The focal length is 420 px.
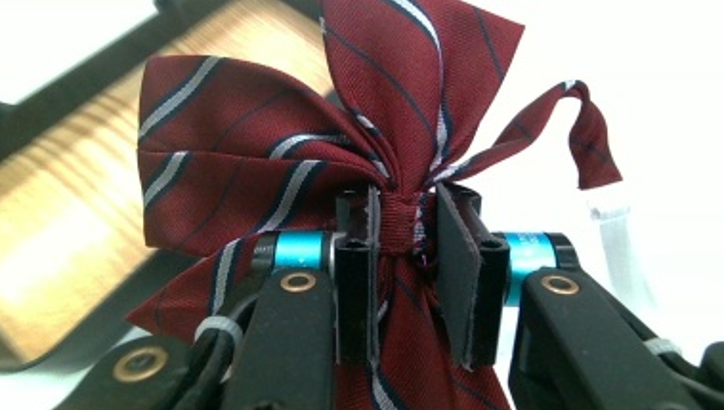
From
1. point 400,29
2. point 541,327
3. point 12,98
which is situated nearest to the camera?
point 541,327

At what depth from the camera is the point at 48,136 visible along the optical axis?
0.188 meters

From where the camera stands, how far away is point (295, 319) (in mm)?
62

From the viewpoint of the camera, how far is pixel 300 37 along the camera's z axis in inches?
8.65

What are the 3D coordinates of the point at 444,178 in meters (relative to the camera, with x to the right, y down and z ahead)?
(0.019, -0.006, 0.097)

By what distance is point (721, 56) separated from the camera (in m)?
0.239

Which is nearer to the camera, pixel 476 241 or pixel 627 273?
pixel 476 241

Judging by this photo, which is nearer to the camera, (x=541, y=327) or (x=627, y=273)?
(x=541, y=327)

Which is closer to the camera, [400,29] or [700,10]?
[400,29]

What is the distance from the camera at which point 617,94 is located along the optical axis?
0.224 meters

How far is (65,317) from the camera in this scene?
156 millimetres

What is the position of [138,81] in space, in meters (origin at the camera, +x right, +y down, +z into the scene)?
(-0.110, -0.061, 0.203)

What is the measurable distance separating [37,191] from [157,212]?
0.107 meters

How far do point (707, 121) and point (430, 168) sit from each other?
214 mm

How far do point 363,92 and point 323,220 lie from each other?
0.032 m

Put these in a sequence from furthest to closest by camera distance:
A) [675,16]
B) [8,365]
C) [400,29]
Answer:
[675,16]
[8,365]
[400,29]

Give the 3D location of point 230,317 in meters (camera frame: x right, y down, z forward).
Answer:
(-0.021, 0.018, 0.067)

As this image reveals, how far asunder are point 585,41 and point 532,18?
3.4 cm

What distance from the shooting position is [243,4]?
226 millimetres

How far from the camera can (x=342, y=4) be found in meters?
0.088

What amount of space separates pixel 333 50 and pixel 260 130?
2.6 centimetres

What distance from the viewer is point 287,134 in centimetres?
9.9

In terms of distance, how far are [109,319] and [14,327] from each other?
41 millimetres
